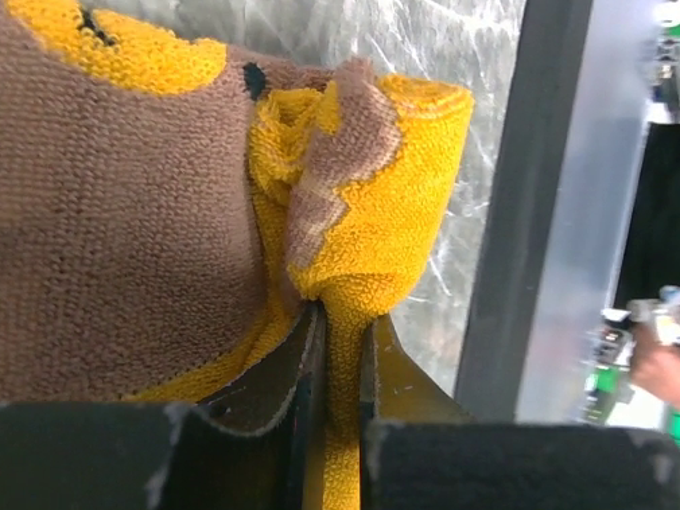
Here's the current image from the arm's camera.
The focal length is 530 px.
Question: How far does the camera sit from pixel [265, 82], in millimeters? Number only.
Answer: 122

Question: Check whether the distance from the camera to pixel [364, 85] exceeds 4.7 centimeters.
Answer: Yep.

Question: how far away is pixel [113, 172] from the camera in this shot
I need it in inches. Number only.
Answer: 3.8

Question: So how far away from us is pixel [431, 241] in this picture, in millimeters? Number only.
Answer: 135

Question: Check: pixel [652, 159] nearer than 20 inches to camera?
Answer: Nope.

